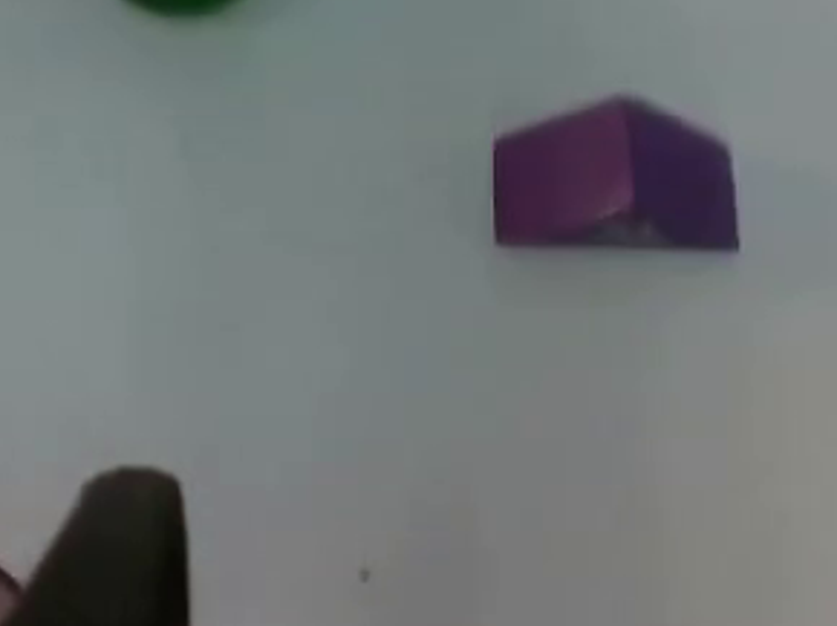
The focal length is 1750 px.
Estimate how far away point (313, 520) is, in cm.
40.6
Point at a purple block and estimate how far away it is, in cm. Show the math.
Position in the image: (616, 171)
Edge pixels: (494, 168), (730, 175)
Apparent size = sqrt((730 - 494)^2 + (175 - 168)^2) = 236 px
Actual size ≈ 5.8 cm
Distance = focal length * actual size / apparent size = 1750 * 5.8 / 236 = 43.0 cm
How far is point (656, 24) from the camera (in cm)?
46.3
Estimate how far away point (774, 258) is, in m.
0.433
